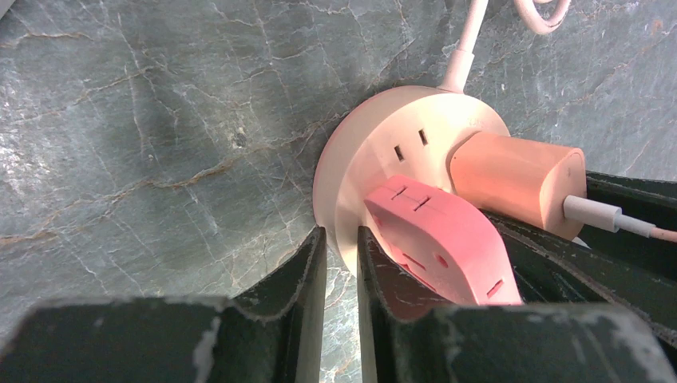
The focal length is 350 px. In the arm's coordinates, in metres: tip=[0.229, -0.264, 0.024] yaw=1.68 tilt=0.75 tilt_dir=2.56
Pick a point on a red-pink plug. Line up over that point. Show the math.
Red-pink plug: pixel (441, 235)
Going straight down, the gripper lands at: (339, 235)
Error right in the image ~ 0.007 m
Error up in the image ~ 0.019 m
Image right, in the arm's axes = (cos(yaw), sin(yaw)) = (cos(1.68), sin(1.68)) = (-0.109, 0.994)
Image up, in the arm's axes = (-sin(yaw), cos(yaw)) = (-0.994, -0.109)
Move = error right * image right + error up * image up = 0.007 * (-0.109, 0.994) + 0.019 * (-0.994, -0.109) = (-0.020, 0.005) m
Target = tip + move = (0.229, -0.264) + (-0.020, 0.005) = (0.209, -0.259) m
Length of the move = sqrt((-0.020)**2 + 0.005**2) = 0.021 m
Lined up before moving (within 0.02 m)? 0.021 >= 0.02, so no
